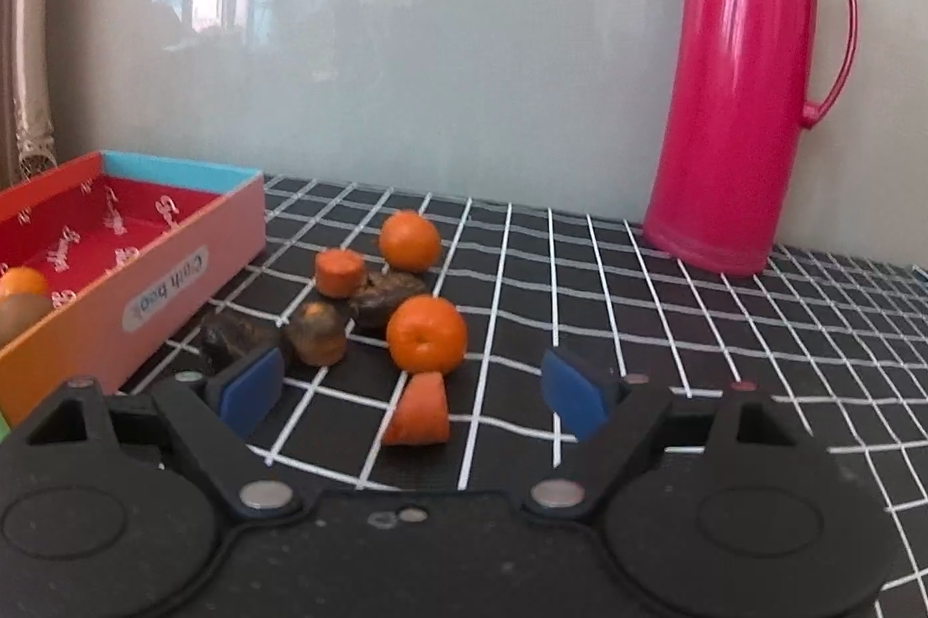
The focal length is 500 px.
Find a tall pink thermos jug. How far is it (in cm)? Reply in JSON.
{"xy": [742, 106], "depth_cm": 32.5}
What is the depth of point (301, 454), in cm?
18.4
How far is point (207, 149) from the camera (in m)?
0.558
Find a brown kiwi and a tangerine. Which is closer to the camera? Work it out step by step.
Brown kiwi: pixel (18, 313), depth ≈ 16.6 cm
Tangerine: pixel (409, 241), depth ≈ 31.4 cm
Compare the depths: 16.6 < 31.4
Closer to the camera: brown kiwi
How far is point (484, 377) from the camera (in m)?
0.238
